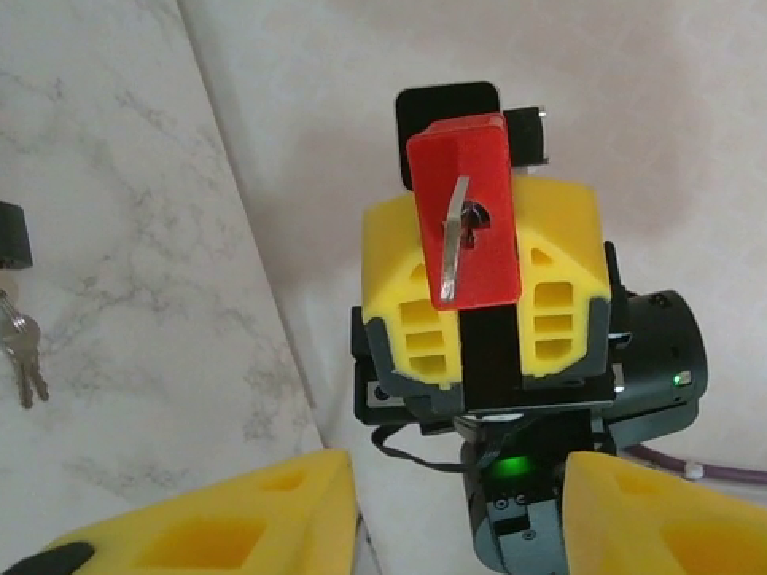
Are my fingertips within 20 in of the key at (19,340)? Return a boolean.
True
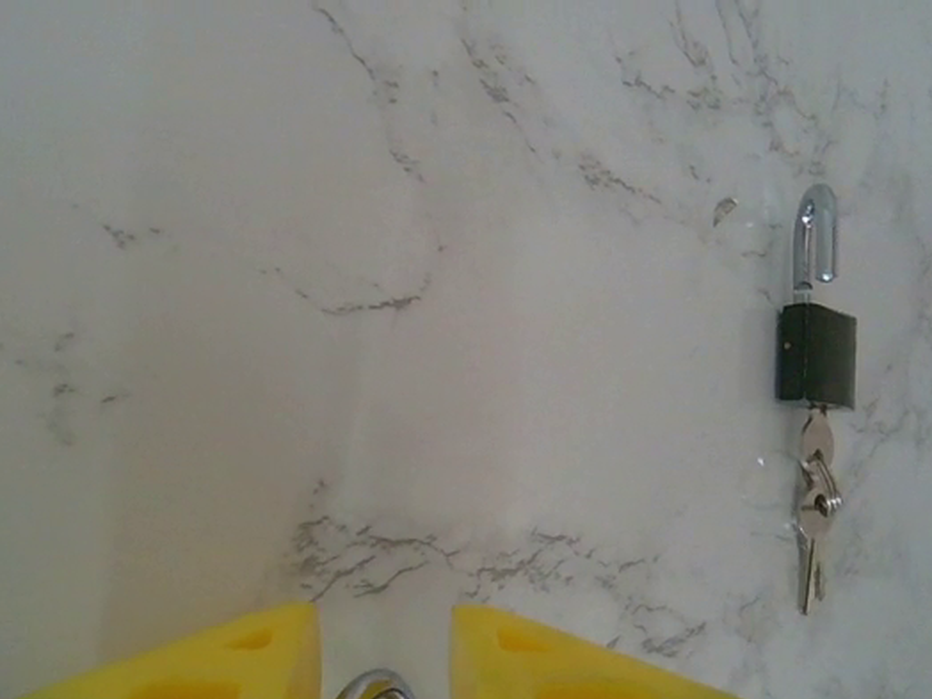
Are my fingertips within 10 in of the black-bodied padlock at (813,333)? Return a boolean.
True
